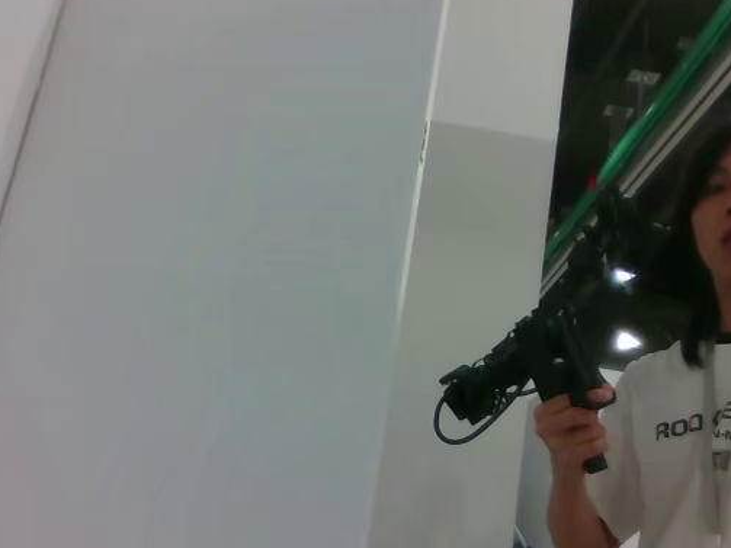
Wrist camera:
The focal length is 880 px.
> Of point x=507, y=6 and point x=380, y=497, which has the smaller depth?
point x=380, y=497
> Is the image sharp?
No, it's somewhat soft and grainy.
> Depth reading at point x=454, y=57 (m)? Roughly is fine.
2.3 m
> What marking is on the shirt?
The light shirt has dark printed lettering on the chest, partly cut off and starting with "ROC" or similar.
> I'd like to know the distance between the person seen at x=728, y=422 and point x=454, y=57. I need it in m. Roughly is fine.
1.4 m
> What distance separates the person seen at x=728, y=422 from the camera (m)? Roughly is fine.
1.1 m
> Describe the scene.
Large, plain pale panels fill most of the view. At the right, a person with long dark hair and a light shirt holds up a black device with a cable looping from it. Behind them are a dark ceiling area, a green beam and some bright lights.
